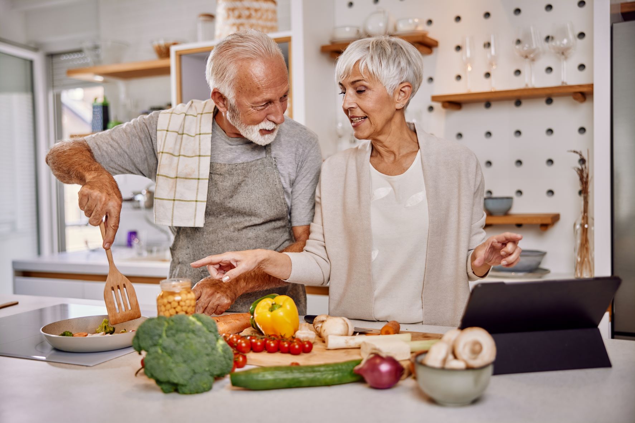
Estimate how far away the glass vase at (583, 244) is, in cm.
271.7
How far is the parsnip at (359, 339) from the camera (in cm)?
127.7
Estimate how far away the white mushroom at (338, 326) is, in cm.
134.0
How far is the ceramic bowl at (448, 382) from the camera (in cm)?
95.5
